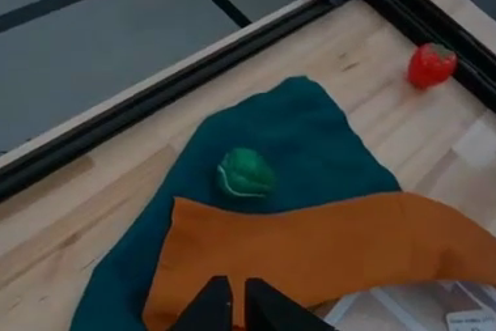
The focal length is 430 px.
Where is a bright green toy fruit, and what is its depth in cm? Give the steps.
Pixel: (244, 172)
Endpoints: (217, 172), (272, 172)
Size in the image = 272 − 217 = 55 px
Actual size ≈ 5.4 cm
Distance = focal length × actual size ÷ size in the image = 430 × 5.4 ÷ 55 = 42.2 cm
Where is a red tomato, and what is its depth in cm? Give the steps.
Pixel: (433, 62)
Endpoints: (411, 57), (450, 77)
Size in the image = √((450 − 411)² + (77 − 57)²) = 44 px
Actual size ≈ 5.5 cm
Distance = focal length × actual size ÷ size in the image = 430 × 5.5 ÷ 44 = 53.8 cm
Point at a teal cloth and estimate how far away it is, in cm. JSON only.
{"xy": [288, 123], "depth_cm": 48.3}
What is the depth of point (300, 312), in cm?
8.3
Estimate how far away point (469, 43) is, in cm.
60.8
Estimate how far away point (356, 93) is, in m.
0.540
